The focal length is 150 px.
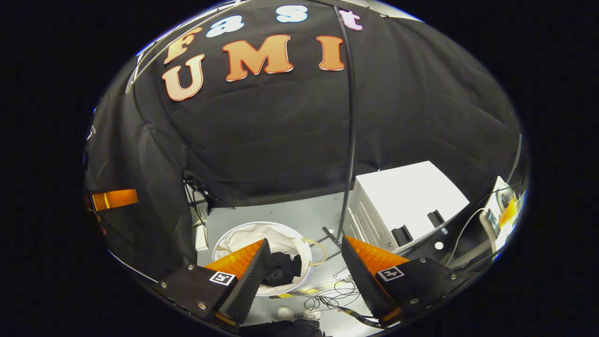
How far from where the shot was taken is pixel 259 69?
619 mm

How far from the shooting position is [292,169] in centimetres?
117.3

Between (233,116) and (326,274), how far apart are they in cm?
130.3

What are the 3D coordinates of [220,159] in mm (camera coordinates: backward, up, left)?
(-979, 99, 584)

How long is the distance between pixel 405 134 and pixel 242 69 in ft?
4.547

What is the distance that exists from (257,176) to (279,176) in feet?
0.588

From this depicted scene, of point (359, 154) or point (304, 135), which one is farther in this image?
point (359, 154)

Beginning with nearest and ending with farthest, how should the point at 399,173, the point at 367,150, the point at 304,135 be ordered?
the point at 399,173, the point at 304,135, the point at 367,150

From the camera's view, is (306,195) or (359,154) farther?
(306,195)

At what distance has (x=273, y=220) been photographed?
3.839 feet

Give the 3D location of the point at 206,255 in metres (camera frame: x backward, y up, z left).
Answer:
(-0.825, -0.756, 0.745)

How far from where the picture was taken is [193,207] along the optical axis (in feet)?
3.440

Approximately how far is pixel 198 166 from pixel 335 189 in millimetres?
1248

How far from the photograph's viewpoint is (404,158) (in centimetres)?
125.8

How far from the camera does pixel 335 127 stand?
3.233 feet

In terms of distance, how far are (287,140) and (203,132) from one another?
58.7 cm

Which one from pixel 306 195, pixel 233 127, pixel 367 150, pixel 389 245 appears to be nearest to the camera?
pixel 389 245

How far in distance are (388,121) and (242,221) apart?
1.569 meters

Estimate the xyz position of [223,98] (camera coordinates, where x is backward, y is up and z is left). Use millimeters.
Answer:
(-687, 486, 449)

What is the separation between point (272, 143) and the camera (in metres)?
0.983

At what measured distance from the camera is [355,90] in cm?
32.4

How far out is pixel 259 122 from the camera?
33.72 inches

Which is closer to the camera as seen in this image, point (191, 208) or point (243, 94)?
point (243, 94)
